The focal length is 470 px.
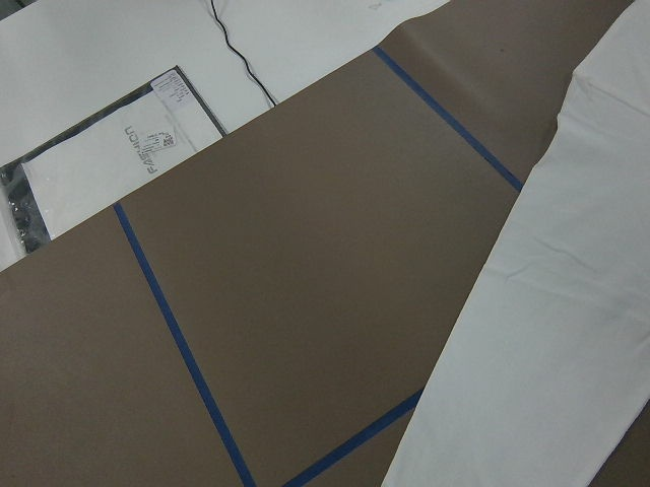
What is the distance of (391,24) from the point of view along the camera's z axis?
80.2 cm

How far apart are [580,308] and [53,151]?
81.2 cm

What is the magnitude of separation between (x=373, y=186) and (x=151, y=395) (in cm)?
33.0

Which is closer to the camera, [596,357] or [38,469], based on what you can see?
[596,357]

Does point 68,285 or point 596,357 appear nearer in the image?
point 596,357

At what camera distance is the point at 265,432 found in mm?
454

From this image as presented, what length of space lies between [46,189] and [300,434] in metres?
0.595

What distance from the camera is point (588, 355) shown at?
1.432 feet

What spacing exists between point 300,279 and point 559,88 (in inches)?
15.20

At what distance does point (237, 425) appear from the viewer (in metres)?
0.461

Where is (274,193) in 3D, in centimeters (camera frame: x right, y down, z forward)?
(-6.1, -6.4, 56.8)

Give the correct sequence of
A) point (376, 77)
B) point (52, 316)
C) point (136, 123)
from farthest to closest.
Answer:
point (136, 123)
point (376, 77)
point (52, 316)

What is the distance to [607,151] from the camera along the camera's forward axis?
52.1 centimetres

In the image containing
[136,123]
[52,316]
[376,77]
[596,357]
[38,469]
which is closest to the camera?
[596,357]

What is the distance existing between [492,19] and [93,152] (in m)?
0.640

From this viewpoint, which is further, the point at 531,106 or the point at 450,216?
the point at 531,106

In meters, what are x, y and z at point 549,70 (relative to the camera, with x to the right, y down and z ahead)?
(0.276, -0.217, 0.581)

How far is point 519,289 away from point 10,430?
546 millimetres

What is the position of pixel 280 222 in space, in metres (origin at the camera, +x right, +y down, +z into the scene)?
(-0.052, -0.027, 0.549)

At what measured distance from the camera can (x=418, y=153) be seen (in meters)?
0.559

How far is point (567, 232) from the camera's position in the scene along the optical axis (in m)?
0.489

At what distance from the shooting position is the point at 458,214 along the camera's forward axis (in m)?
0.518

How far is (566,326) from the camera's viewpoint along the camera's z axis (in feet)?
1.480
